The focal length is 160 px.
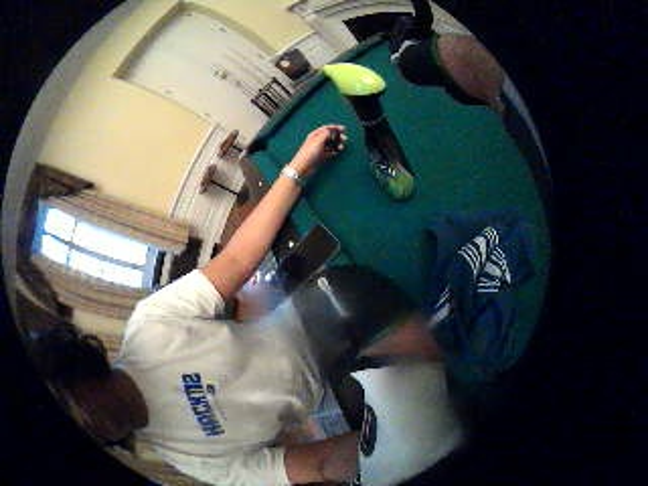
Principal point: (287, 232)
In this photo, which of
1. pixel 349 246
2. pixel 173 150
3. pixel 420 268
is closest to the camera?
pixel 420 268

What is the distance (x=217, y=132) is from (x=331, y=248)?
2.425 meters

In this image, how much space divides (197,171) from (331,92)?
2106mm

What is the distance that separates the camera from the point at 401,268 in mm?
231

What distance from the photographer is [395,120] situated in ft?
0.955

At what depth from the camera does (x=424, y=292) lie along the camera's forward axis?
191 millimetres

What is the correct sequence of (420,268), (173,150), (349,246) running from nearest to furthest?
1. (420,268)
2. (349,246)
3. (173,150)

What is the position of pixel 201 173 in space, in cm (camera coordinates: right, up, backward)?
(-124.8, 86.5, -201.4)

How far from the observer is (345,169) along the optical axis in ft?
1.210

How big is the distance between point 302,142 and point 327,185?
24.4cm

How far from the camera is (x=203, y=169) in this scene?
2007 mm

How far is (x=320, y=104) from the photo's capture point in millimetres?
515

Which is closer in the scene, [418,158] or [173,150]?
[418,158]

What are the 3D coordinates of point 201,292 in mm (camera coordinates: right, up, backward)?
(-174, -122, -281)

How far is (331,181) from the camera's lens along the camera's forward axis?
0.390 metres

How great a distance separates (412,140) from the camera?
257 millimetres

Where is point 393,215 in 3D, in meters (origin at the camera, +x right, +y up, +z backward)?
(0.203, 0.032, -0.263)

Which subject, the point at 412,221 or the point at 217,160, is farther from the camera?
the point at 217,160

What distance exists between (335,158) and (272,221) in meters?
0.248

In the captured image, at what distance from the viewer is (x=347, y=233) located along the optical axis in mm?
324

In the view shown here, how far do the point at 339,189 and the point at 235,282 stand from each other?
1.080ft

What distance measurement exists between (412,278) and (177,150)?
2.561 metres

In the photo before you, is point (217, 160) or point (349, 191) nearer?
point (349, 191)
